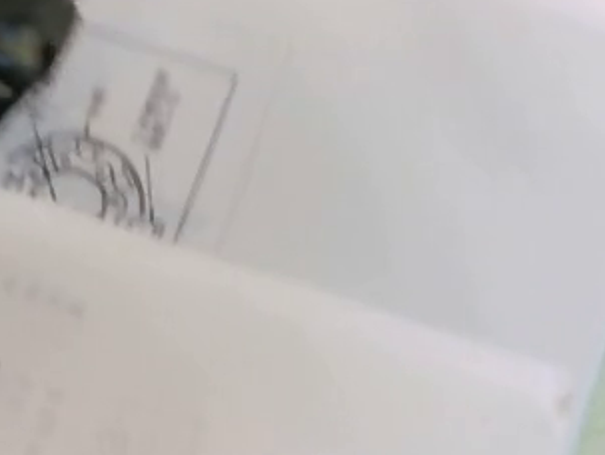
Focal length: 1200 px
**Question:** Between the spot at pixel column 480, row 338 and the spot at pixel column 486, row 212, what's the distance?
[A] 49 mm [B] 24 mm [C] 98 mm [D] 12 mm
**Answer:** B

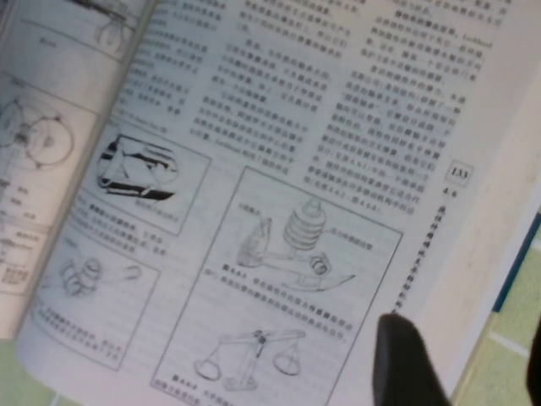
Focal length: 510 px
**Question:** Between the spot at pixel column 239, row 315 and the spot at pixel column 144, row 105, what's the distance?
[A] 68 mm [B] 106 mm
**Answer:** B

